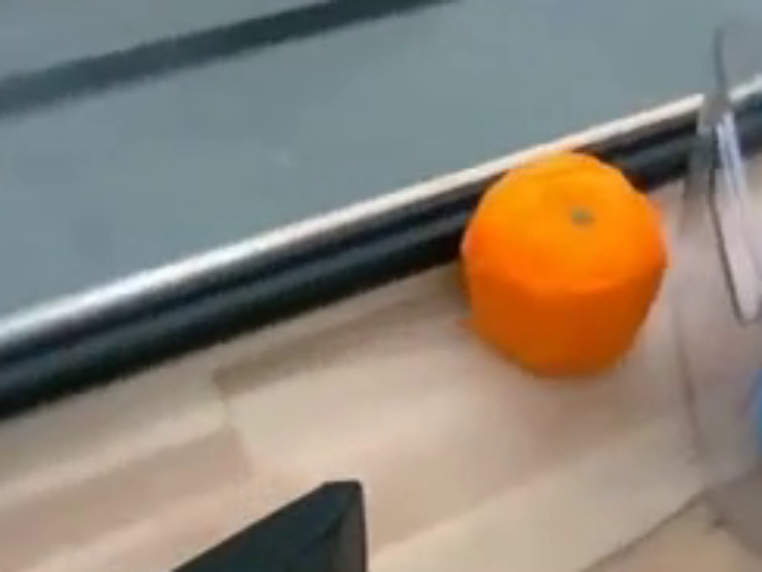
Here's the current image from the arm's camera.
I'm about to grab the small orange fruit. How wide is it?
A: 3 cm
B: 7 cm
B: 7 cm
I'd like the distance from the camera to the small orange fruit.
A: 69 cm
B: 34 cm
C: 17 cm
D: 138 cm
B: 34 cm
